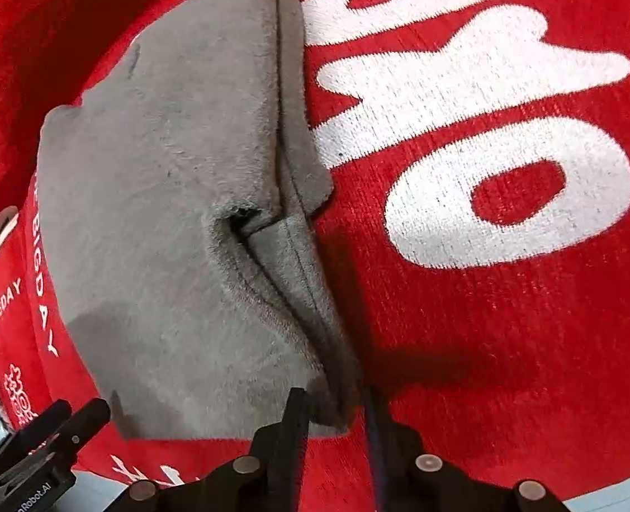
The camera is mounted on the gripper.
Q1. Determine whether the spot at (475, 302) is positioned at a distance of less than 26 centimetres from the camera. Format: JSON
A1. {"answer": true}

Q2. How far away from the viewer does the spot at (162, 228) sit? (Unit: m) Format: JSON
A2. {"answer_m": 0.185}

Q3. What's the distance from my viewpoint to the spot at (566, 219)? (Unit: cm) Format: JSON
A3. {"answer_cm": 12.8}

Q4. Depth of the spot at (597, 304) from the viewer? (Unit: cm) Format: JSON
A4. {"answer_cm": 12.2}

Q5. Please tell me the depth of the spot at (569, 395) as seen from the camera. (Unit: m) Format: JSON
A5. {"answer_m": 0.129}

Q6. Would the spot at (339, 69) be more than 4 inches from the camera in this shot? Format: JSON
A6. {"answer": true}

